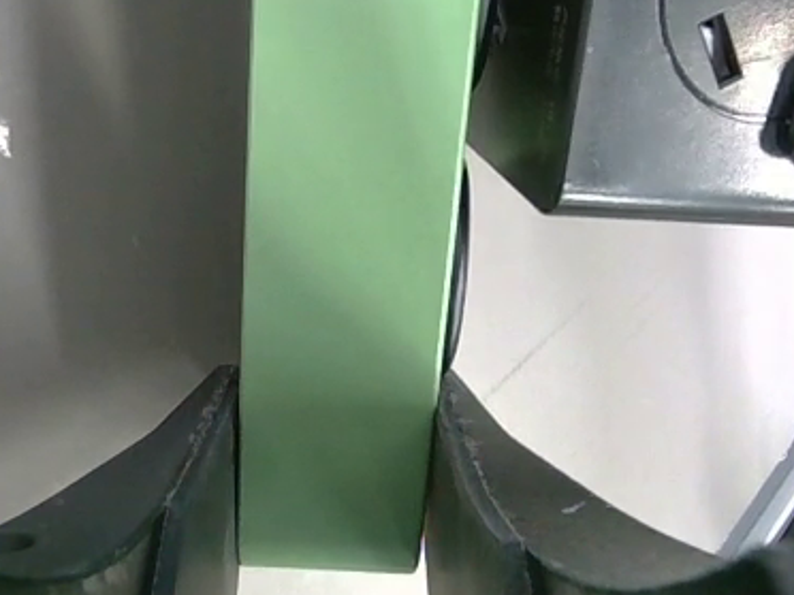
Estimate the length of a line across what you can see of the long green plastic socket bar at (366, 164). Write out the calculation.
True size ≈ 2.7 cm
Edge pixels: (251, 159), (460, 169)
Size in the image = √((460 − 251)² + (169 − 159)²) = 209 px
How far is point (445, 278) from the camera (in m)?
0.113
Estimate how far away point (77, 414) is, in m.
0.140
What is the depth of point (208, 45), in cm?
14.0
